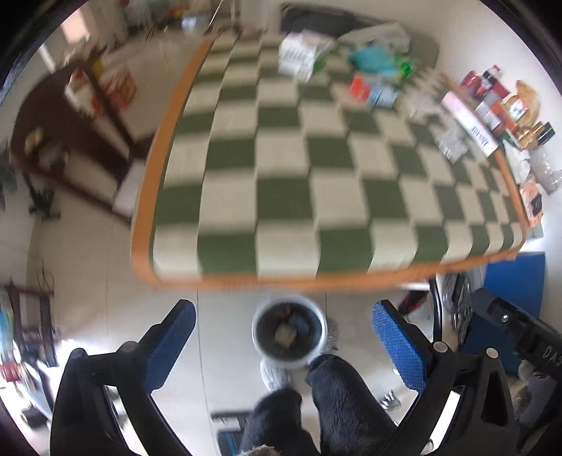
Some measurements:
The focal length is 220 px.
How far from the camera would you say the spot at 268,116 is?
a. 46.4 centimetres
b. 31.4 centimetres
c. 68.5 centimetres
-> b
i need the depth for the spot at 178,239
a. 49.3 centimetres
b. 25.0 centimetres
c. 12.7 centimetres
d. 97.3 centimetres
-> b
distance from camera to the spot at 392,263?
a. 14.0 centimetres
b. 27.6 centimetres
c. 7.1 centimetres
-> b
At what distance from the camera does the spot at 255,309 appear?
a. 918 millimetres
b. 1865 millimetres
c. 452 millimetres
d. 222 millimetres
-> a
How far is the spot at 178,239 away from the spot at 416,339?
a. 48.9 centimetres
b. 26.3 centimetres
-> b
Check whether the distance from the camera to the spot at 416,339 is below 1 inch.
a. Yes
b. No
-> b
